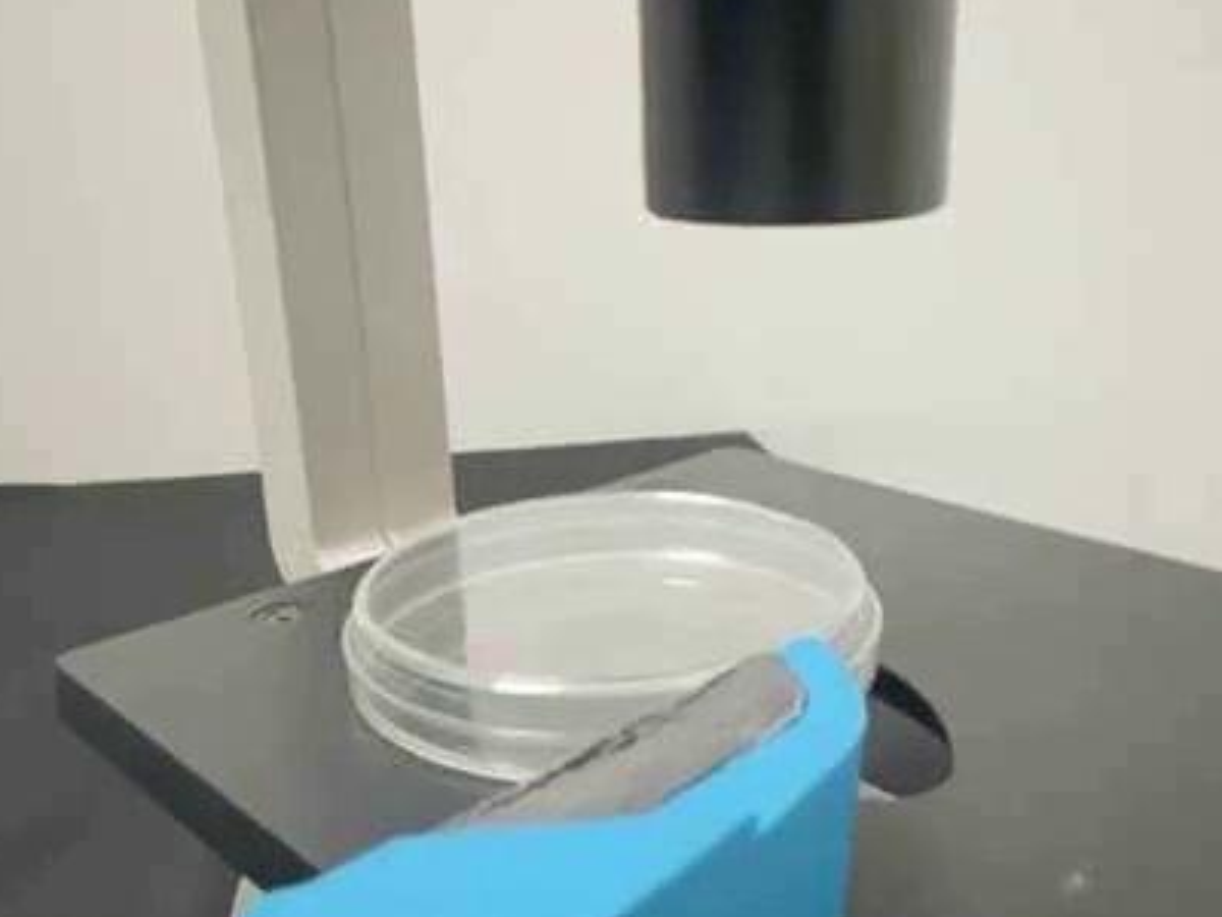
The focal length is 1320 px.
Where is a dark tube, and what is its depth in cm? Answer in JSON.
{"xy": [795, 4], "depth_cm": 17.6}
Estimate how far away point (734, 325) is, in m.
0.89
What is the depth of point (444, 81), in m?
0.82
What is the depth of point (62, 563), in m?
0.76
